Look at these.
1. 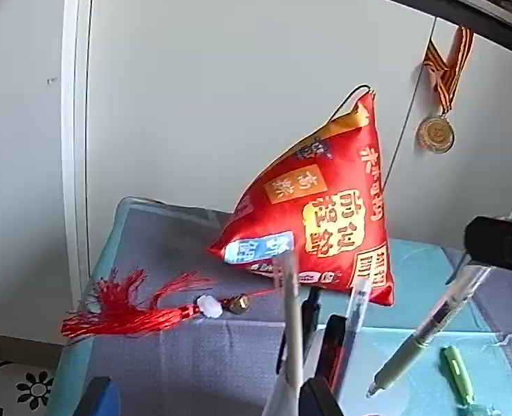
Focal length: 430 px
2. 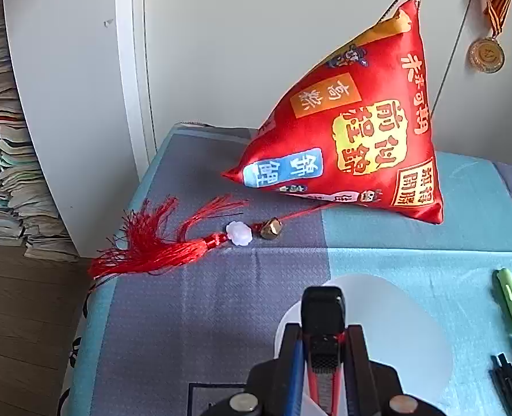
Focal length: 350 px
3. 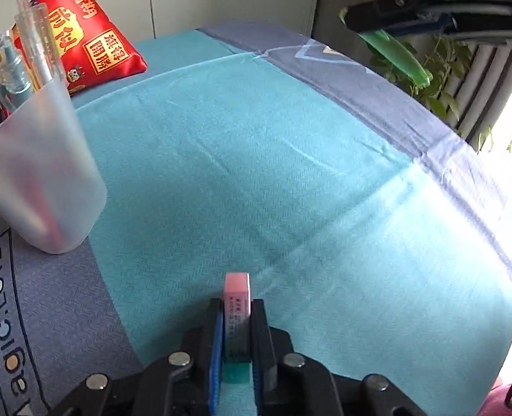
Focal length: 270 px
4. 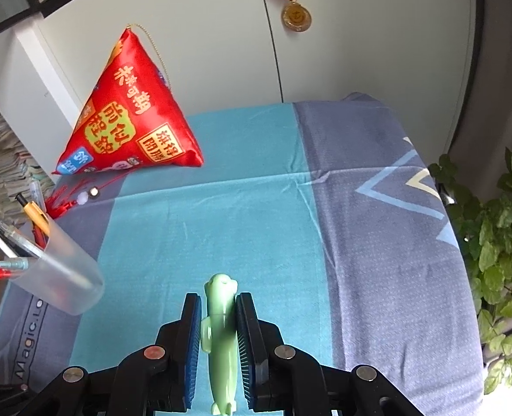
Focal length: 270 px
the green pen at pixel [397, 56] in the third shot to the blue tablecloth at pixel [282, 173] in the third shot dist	11 cm
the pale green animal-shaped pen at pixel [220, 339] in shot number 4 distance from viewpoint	11 cm
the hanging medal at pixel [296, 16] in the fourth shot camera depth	45 cm
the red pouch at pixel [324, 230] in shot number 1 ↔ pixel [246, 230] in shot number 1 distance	7 cm
